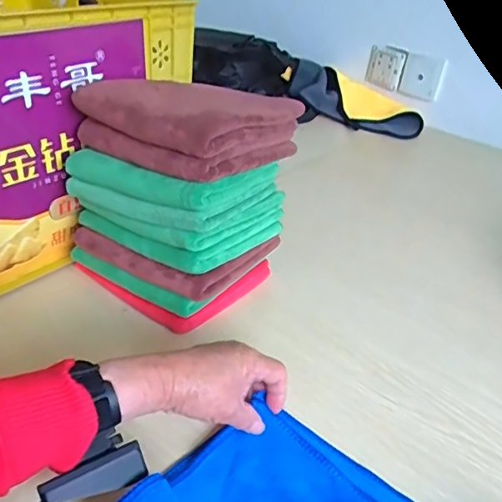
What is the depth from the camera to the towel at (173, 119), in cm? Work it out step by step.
Opposite edges: (78, 88), (286, 123)
Physical span across the line of sight ≈ 21.2 cm
Span in pixels = √((286 − 78)² + (123 − 88)²) = 211 px
Focal length ≈ 520 px
Depth = focal length × physical span ÷ span in pixels = 520 × 21.2 ÷ 211 = 52.2 cm
